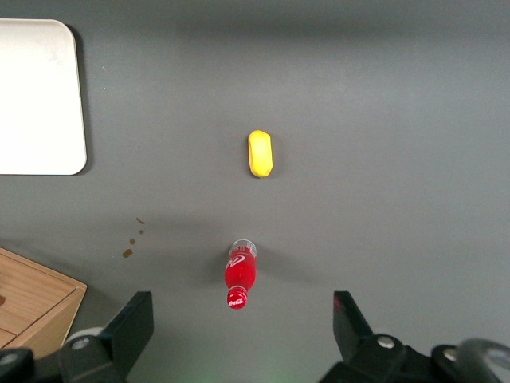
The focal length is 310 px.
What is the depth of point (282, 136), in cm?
57.2
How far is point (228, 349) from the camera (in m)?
0.66
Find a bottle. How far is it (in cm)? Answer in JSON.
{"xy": [241, 265], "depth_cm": 50.6}
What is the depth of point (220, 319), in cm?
64.4
